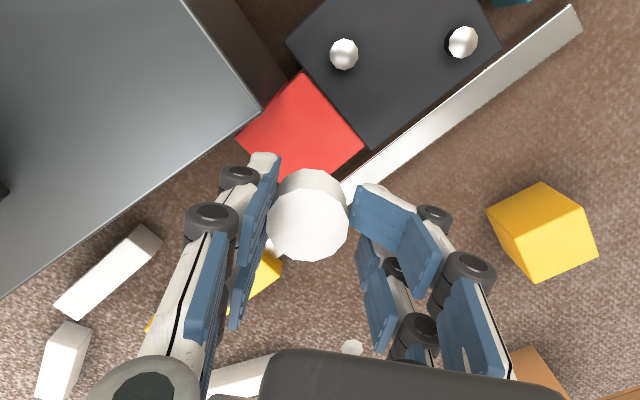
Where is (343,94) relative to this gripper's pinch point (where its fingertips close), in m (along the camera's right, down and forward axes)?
(0.014, -0.076, 0.051)

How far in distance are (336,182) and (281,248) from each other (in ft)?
0.131

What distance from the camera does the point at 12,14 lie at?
121 millimetres

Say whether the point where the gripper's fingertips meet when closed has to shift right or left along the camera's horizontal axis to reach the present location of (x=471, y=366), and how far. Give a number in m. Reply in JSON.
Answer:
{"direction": "right", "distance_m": 0.032}

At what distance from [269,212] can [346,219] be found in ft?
0.107

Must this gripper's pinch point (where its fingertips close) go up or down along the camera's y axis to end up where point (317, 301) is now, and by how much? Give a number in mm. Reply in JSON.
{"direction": "down", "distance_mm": 87}

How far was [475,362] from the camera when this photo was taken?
0.234 ft

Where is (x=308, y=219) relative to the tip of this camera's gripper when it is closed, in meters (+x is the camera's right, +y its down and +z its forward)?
(-0.005, -0.005, -0.013)

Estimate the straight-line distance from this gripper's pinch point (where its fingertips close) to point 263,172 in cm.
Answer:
3.7

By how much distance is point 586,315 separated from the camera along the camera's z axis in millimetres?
342

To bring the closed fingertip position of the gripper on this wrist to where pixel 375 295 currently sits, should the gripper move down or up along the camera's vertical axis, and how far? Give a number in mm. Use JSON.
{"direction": "down", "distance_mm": 24}

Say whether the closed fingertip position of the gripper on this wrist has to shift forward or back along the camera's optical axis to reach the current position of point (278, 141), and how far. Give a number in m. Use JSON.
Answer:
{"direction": "forward", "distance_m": 0.063}

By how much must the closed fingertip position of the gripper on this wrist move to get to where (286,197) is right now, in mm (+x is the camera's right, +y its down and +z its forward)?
(-14, -14, -12)

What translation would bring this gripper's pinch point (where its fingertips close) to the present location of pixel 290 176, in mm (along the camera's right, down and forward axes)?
(-14, -24, 7)

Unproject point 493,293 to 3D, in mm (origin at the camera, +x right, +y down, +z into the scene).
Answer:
(170, 92, 329)

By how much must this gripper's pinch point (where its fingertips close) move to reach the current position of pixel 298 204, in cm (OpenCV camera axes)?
(-0.9, -1.2, -1.4)

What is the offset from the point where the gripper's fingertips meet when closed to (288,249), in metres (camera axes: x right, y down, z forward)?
(-0.014, 0.008, -0.005)

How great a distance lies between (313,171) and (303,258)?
0.132 ft

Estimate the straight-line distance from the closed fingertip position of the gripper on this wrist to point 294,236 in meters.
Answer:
0.015

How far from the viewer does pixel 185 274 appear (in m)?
0.075
